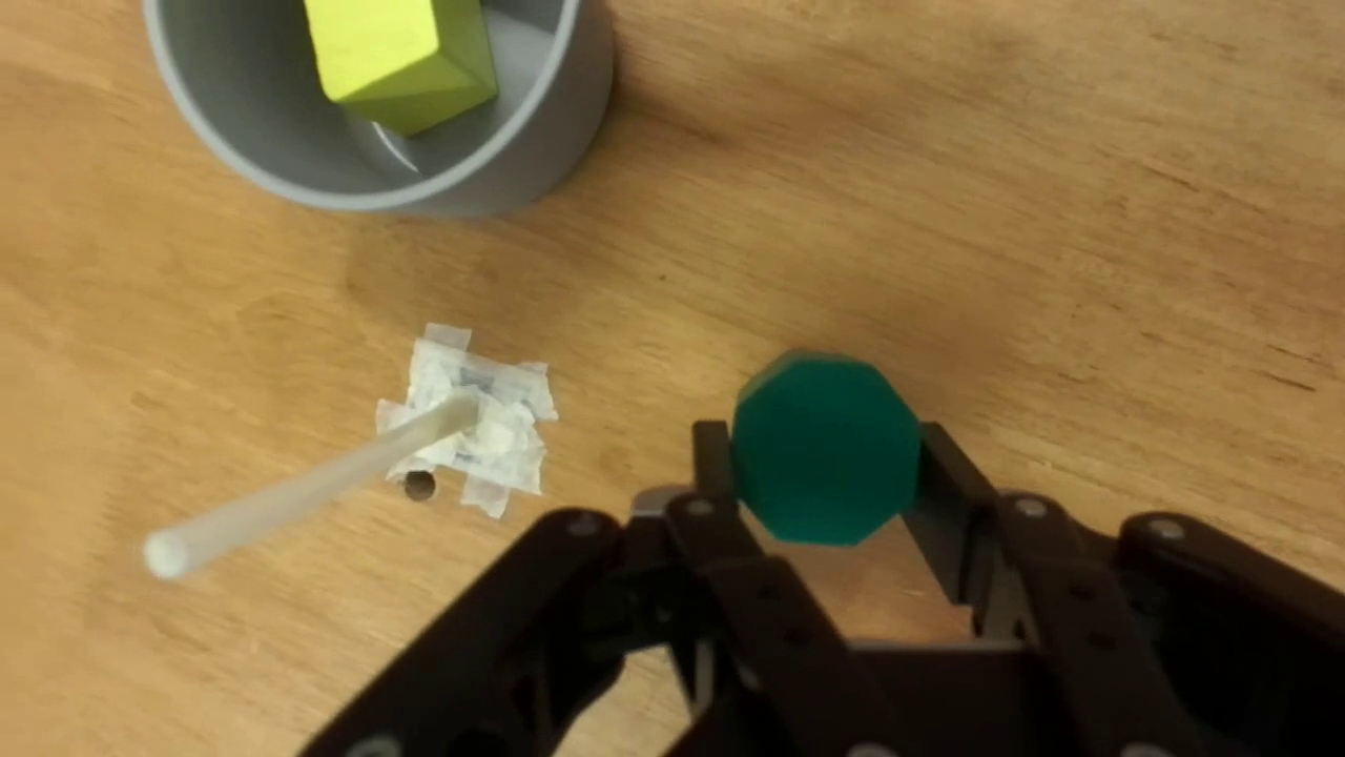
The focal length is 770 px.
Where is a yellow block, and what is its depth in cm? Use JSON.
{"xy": [378, 46], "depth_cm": 16.3}
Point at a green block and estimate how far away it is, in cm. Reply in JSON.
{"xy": [830, 463], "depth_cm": 15.5}
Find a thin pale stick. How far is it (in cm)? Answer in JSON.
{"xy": [315, 485], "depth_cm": 13.9}
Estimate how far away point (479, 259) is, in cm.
20.4
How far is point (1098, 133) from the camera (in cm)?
18.0
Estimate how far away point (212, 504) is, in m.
0.221
